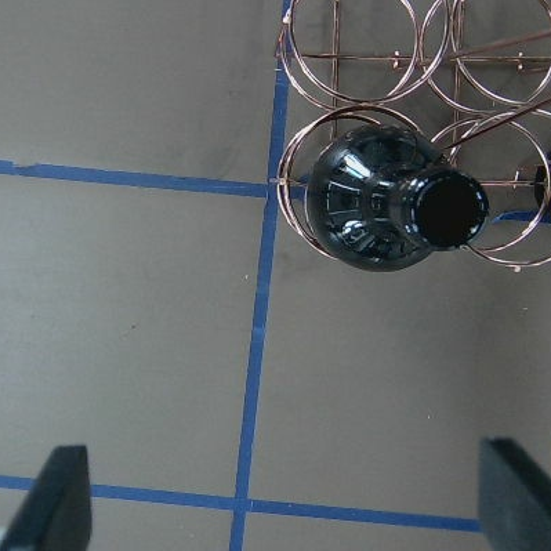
| offset from gripper axis to the bottle @ (x=397, y=209) | 5 cm right / 6 cm up |
| the bottle @ (x=397, y=209) forward offset from the fingertips along the gripper's axis | 8 cm |
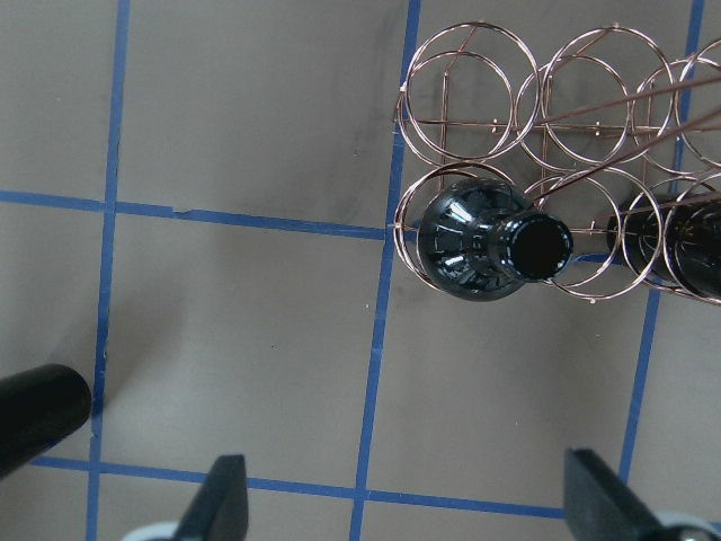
| offset from gripper axis to the bottle @ (x=487, y=242) | 5 cm right / 6 cm up |
| the bottle @ (x=487, y=242) forward offset from the fingertips along the gripper's axis | 9 cm |
